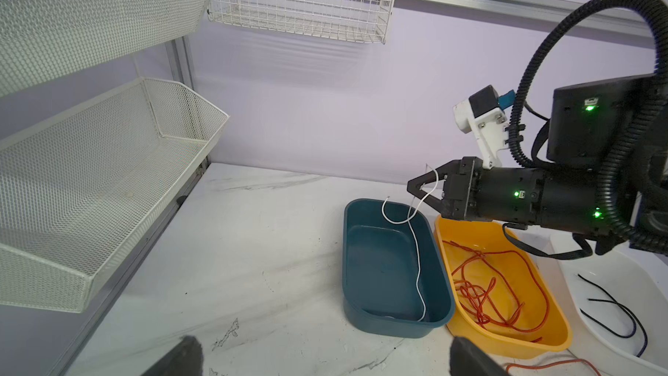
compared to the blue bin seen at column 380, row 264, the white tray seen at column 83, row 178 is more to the left in this shot.
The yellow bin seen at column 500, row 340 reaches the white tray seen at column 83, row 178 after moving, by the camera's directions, 54.0 centimeters left, 19.8 centimeters up and 0.9 centimeters back.
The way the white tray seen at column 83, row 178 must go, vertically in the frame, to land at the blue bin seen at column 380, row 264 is down.
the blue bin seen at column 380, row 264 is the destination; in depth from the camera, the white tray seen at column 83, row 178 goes farther
